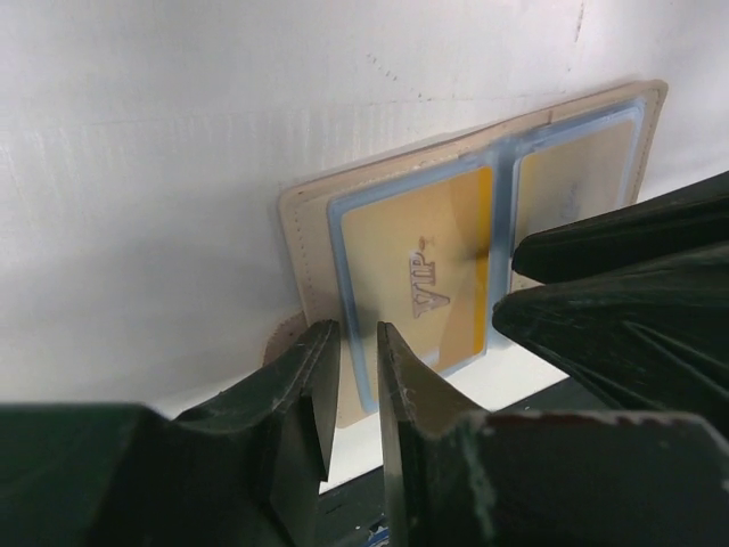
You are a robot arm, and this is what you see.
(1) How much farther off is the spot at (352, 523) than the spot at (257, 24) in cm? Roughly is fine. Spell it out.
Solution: thirteen centimetres
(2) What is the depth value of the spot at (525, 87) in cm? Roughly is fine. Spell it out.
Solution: fifteen centimetres
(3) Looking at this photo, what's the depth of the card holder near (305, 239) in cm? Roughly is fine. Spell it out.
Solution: thirteen centimetres
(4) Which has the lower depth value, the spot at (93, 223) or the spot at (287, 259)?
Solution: the spot at (93, 223)
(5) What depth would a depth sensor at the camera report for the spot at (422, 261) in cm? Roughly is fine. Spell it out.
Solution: sixteen centimetres
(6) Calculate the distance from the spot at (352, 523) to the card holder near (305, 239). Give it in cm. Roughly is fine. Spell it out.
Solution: seventeen centimetres
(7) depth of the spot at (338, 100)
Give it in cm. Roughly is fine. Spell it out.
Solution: twelve centimetres
